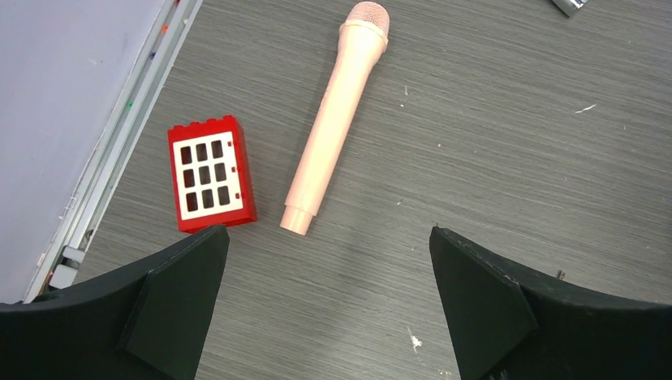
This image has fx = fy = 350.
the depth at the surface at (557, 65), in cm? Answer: I'd say 37.0 cm.
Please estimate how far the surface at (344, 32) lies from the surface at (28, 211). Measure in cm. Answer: Roughly 35.8 cm in a straight line.
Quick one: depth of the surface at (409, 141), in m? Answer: The surface at (409, 141) sits about 0.353 m away.
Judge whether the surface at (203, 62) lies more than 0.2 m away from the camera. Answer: yes
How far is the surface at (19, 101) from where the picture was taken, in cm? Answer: Around 30.2 cm.
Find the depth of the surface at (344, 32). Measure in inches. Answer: The surface at (344, 32) sits about 13.1 in away.
